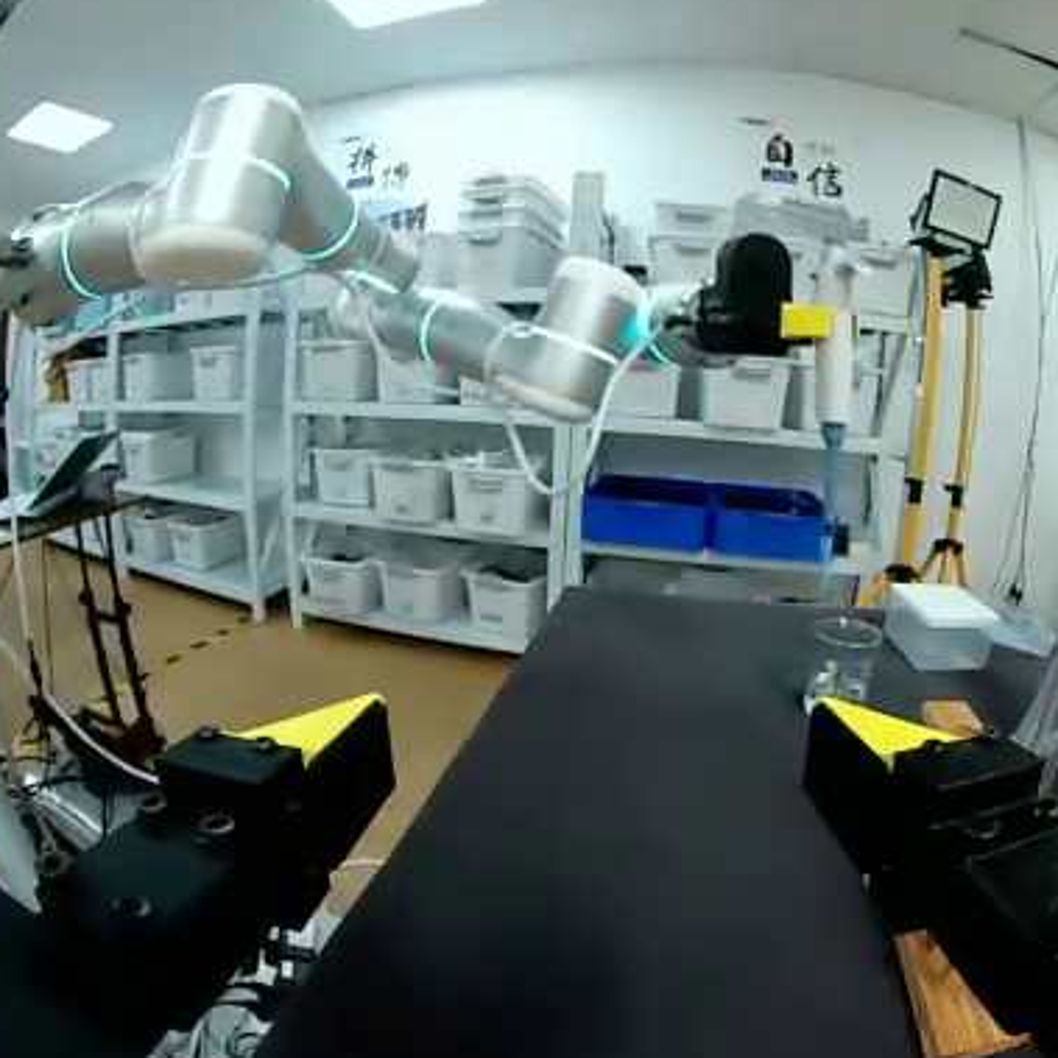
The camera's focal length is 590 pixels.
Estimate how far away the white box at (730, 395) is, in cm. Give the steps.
Actual size: about 27.6 cm
Edges: (699, 395), (785, 395)
Size in the image = 785 - 699 = 86 px
Distance = focal length * actual size / size in the image = 590 * 27.6 / 86 = 189.3 cm
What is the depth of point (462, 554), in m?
2.31
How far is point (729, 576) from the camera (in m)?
2.26
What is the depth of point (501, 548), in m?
2.37
